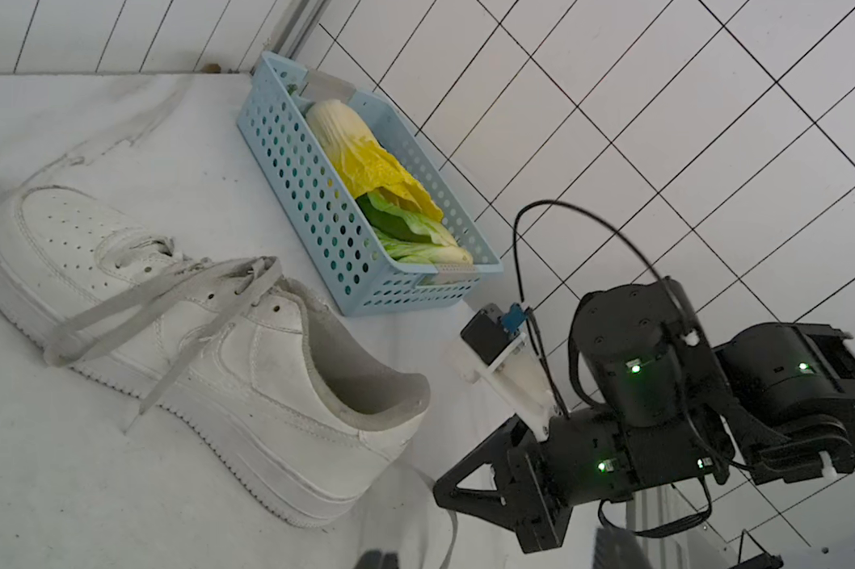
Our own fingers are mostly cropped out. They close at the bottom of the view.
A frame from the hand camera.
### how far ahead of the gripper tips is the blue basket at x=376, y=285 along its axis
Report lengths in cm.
36.1

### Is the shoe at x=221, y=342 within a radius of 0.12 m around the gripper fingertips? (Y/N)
N

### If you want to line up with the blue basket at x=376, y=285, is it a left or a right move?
left

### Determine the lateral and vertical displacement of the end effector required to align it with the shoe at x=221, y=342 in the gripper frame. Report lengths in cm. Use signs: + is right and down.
(-13.8, 8.9)

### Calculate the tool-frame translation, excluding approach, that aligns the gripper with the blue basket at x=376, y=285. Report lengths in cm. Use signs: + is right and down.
(-7.9, 15.1)

